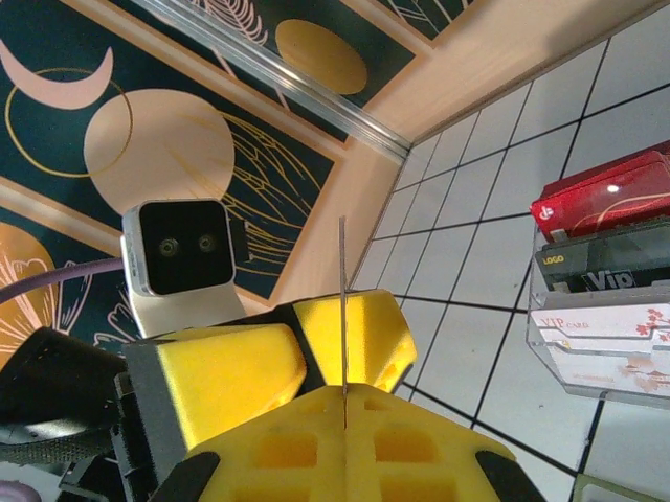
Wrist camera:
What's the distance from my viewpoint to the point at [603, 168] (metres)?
0.241
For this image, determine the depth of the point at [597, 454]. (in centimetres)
24.6
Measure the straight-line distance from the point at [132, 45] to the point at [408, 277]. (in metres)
0.633
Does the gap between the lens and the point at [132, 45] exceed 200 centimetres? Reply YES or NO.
NO
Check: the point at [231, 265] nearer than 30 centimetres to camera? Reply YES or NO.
YES
